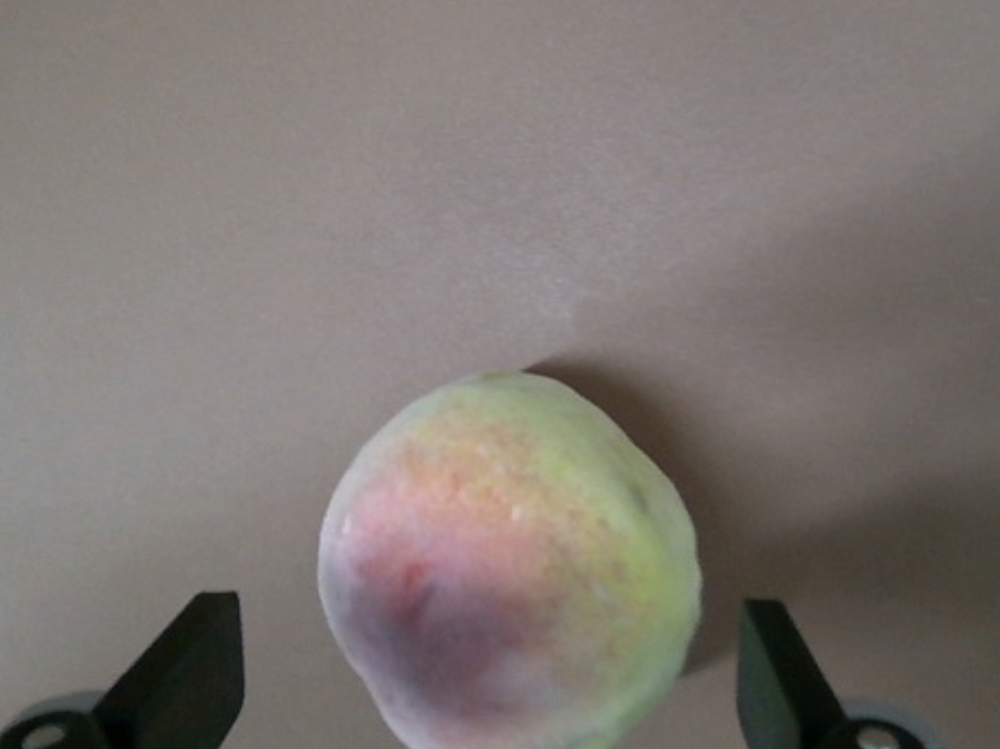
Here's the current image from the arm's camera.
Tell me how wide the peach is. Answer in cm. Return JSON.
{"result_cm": 7.0}
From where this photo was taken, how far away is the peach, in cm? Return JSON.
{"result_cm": 14.5}
